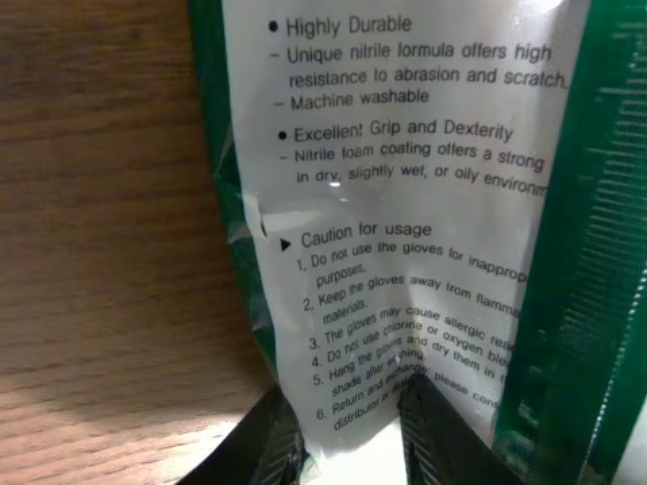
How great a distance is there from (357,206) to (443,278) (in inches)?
0.87

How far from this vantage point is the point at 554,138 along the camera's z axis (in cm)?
6.6

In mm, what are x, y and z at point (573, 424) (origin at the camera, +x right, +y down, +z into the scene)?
(46, 34, 78)

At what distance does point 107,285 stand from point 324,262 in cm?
3.8

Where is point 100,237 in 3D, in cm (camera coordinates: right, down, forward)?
(-3.8, -0.1, 7.6)

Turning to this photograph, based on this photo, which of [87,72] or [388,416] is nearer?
[87,72]

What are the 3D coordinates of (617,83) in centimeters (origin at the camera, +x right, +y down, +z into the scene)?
(4.1, -2.2, 5.8)

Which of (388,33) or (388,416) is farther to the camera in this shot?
(388,416)

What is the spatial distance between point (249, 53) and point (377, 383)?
0.064m

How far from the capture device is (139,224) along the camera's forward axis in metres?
0.076

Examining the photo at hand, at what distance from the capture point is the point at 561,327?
0.075m

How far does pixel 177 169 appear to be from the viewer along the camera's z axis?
7.4 cm

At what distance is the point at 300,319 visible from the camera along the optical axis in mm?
77

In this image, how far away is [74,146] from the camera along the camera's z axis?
0.232 ft

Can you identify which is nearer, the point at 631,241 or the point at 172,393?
the point at 631,241

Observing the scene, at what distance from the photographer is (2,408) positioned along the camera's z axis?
8.2cm

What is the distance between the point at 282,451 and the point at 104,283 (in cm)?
4.3

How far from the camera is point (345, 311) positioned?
80 millimetres

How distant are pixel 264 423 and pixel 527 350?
49mm

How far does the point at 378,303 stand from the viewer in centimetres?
8.3

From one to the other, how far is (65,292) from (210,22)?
5.1 cm
